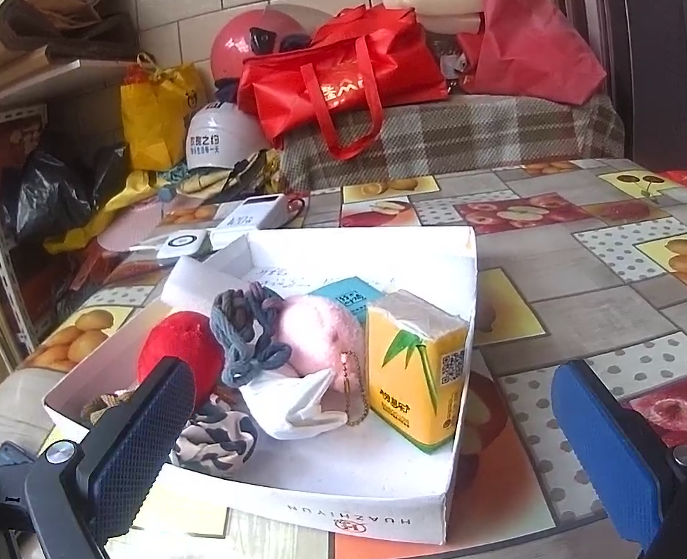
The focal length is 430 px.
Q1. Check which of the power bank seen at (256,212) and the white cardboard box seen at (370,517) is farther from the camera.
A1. the power bank

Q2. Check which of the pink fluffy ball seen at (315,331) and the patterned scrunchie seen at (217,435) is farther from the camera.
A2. the pink fluffy ball

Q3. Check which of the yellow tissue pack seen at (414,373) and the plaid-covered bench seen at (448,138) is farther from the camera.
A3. the plaid-covered bench

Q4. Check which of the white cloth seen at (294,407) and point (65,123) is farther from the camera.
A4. point (65,123)

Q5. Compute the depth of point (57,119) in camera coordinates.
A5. around 102 centimeters

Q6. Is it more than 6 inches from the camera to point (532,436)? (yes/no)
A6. yes

